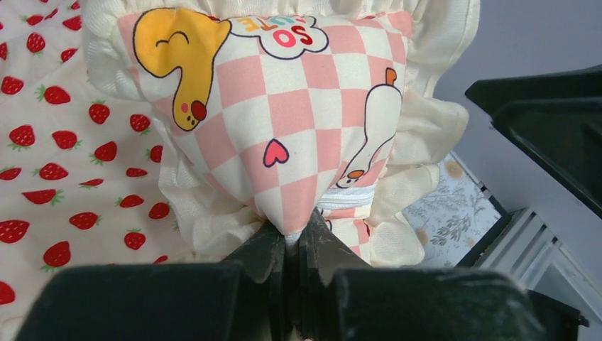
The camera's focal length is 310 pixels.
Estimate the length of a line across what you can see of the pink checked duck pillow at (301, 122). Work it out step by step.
Physical size ≈ 10.3 cm
Edge pixels: (153, 105), (395, 134)
Size in the image = √((395 − 153)² + (134 − 105)²) = 244 px
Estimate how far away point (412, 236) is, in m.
0.182
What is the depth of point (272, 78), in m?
0.104
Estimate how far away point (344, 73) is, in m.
0.122
